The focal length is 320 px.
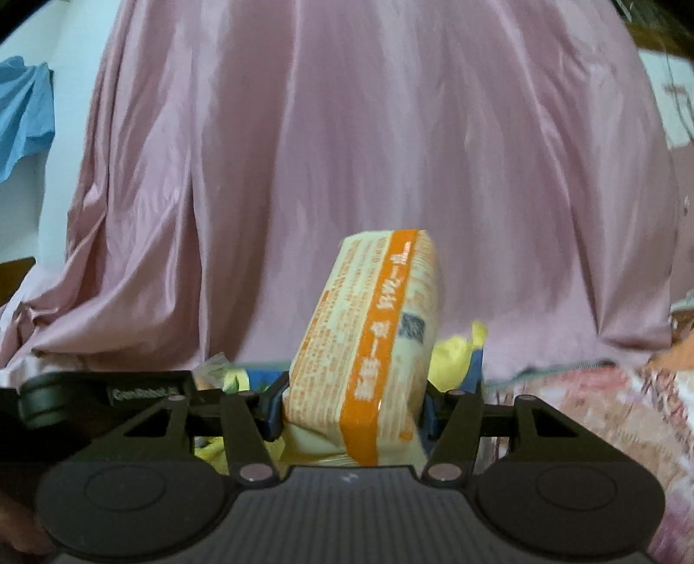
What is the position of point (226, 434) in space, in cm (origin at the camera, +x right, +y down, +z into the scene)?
(-3.0, 3.2, 6.9)

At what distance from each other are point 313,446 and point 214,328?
0.41m

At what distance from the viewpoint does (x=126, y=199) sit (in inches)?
17.91

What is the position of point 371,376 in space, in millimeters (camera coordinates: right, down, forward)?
(6, 23, 99)

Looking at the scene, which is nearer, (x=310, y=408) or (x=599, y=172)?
(x=310, y=408)

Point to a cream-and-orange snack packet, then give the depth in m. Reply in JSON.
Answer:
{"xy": [368, 347], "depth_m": 0.105}

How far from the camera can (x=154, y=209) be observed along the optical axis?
45.8 centimetres

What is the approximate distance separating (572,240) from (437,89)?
309 millimetres

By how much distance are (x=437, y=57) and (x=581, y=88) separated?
0.749 feet

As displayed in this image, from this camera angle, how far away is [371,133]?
1.291 feet

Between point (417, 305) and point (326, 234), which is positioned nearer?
point (417, 305)

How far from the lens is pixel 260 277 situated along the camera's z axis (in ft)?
1.71

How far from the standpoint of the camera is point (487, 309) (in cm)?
44.5

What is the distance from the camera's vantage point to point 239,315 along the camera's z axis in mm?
511

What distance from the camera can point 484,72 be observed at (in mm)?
344

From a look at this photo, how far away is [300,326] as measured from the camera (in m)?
0.50

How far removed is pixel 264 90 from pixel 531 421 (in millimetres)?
579
